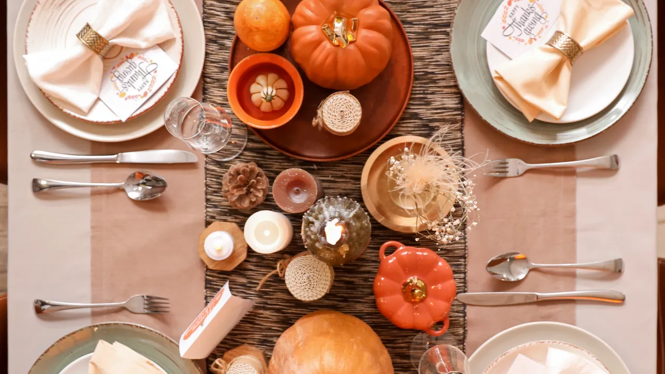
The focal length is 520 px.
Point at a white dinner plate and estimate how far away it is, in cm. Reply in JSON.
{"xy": [588, 75], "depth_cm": 71.7}
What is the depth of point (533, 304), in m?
0.744
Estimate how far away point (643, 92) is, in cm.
73.3
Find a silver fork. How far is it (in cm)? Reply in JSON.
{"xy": [129, 305], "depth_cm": 74.6}
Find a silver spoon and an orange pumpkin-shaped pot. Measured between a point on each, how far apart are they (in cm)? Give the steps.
Silver spoon: at (130, 186), depth ≈ 74.8 cm
Orange pumpkin-shaped pot: at (414, 288), depth ≈ 67.7 cm
Gap across the image ≈ 41.7 cm
Depth gap = 74.8 − 67.7 = 7.1 cm
Distance = √(gap across the image² + depth gap²) = √(41.7² + 7.1²) = 42.3 cm
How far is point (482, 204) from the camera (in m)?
0.749
